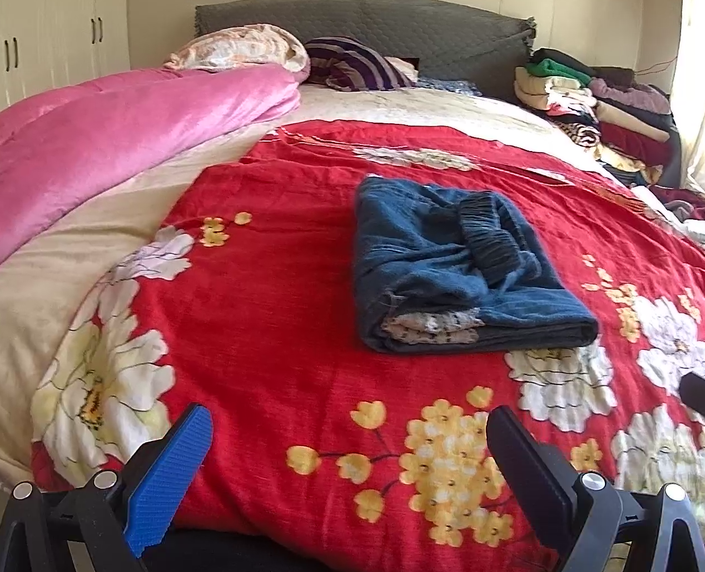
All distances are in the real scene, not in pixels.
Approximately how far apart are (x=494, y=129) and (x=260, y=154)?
0.74 m

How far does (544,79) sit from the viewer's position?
1.35 metres

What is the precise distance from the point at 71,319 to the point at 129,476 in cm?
25.4

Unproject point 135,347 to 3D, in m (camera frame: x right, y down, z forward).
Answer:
(-0.146, 0.039, 0.195)

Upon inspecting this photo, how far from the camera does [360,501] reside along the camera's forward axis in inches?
5.83

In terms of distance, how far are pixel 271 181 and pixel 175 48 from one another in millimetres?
2508

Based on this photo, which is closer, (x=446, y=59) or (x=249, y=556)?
(x=249, y=556)

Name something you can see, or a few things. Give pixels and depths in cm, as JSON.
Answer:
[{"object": "red flowered blanket", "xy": [297, 349], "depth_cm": 21.5}, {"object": "pink quilt", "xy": [92, 160], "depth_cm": 41.8}, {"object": "grey headboard", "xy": [364, 21], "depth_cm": 158.2}]

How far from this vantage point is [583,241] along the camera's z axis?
0.37m

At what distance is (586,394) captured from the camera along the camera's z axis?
0.19 m

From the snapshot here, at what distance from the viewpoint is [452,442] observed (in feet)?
0.57

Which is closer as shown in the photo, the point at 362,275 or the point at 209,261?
the point at 362,275

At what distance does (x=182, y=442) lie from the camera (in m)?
0.08

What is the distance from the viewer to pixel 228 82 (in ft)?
2.20

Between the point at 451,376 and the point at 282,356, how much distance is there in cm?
10.8

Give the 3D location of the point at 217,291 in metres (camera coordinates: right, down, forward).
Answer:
(-0.104, 0.003, 0.251)

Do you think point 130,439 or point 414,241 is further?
point 414,241

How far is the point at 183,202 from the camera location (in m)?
0.35
